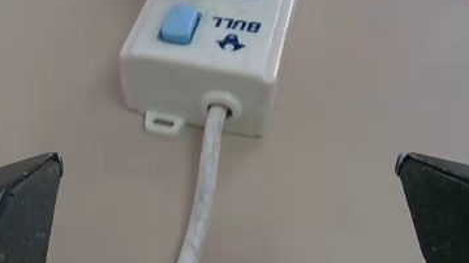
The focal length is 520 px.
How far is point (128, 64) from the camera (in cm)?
18.6
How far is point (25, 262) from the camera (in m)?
0.081
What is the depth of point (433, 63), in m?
0.226
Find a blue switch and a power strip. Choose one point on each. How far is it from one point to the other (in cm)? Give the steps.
Blue switch: pixel (181, 21), depth ≈ 18.6 cm
Power strip: pixel (198, 50), depth ≈ 18.2 cm
Difference in the image plane ≈ 1.3 cm
Depth difference = 18.6 − 18.2 = 0.4 cm
Straight-line distance = √(difference in the image plane² + depth difference²) = √(1.3² + 0.4²) = 1.4 cm
